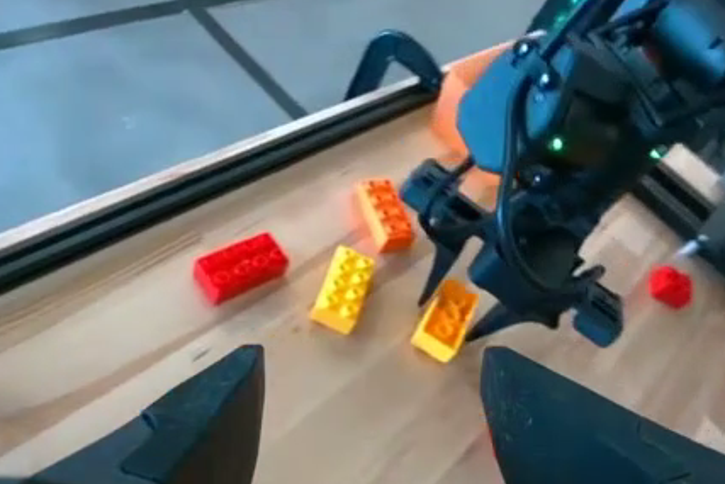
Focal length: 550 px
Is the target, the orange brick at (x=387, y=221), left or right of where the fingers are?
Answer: right
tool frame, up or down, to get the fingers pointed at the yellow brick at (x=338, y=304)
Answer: down
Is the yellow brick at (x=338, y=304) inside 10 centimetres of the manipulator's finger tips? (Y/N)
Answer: N
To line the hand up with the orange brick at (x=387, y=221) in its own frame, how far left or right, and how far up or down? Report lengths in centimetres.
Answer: right by 3.6 centimetres, down by 5.9 centimetres
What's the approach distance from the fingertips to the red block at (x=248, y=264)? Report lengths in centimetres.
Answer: 28.7 centimetres
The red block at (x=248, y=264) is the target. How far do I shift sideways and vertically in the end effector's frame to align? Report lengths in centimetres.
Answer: left by 7.3 centimetres, down by 7.3 centimetres
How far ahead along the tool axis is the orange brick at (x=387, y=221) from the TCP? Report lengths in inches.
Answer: 14.3 inches
